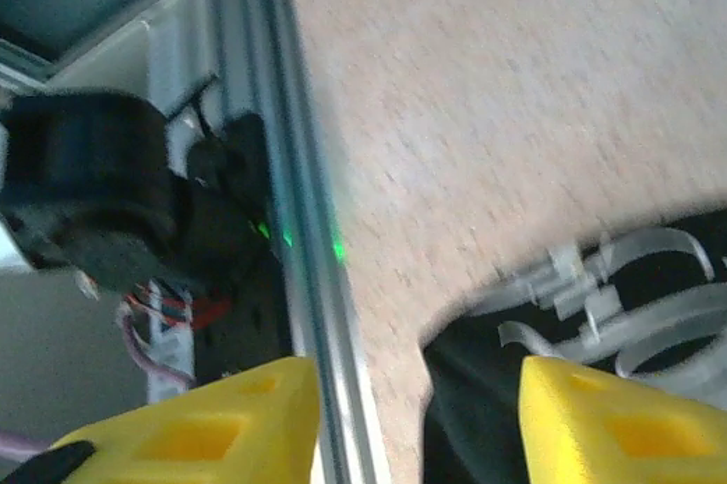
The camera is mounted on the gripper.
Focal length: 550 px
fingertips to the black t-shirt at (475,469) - 14 centimetres
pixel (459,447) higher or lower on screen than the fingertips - lower
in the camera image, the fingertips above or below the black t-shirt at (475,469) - above
